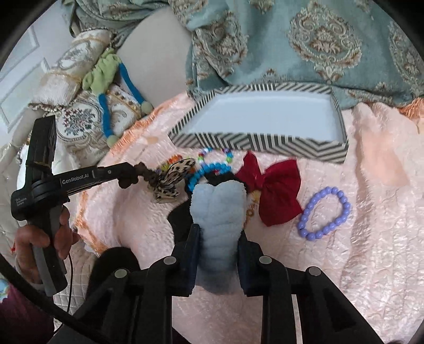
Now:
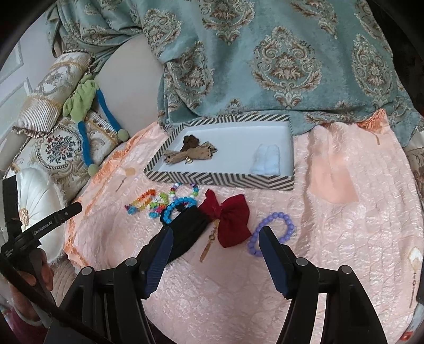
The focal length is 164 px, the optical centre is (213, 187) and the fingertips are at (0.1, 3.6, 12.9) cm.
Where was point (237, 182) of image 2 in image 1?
[281, 147]
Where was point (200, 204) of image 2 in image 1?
[236, 173]
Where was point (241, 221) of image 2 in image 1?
[291, 193]
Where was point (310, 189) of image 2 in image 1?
[364, 165]
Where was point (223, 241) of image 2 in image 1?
[266, 218]
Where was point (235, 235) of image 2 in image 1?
[282, 211]
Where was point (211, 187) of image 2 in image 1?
[250, 151]
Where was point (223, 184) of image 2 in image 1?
[264, 150]
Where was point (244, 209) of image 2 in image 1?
[295, 177]
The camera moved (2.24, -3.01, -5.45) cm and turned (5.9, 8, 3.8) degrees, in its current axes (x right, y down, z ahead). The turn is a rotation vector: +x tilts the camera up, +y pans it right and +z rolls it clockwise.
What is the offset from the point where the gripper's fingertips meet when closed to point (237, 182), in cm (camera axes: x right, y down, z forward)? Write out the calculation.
Same point in image 1: (281, 147)
Lens distortion: too large to triangulate
Depth ≈ 29.1 cm
Right of the camera = (x - centre x) · depth / focal length = (237 - 213) · 29.1 / 164 = 4.3 cm
Down from the camera = (y - centre y) · depth / focal length = (182 - 187) · 29.1 / 164 = -0.9 cm
Offset = (right, down, depth) - fingertips = (4.3, -0.9, 29.1) - (0.1, 3.6, 12.9) = (4.2, -4.5, 16.2) cm
Is that point where the fingertips would close? no
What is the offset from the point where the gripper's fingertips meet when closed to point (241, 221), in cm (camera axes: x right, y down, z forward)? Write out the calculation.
Same point in image 1: (291, 193)
Lens distortion: too large to triangulate
Depth ≈ 23.3 cm
Right of the camera = (x - centre x) · depth / focal length = (241 - 213) · 23.3 / 164 = 4.0 cm
Down from the camera = (y - centre y) · depth / focal length = (221 - 187) · 23.3 / 164 = 4.8 cm
Offset = (right, down, depth) - fingertips = (4.0, 4.8, 23.3) - (0.1, 3.6, 12.9) = (3.9, 1.2, 10.4) cm
Is that point where the fingertips would close? no
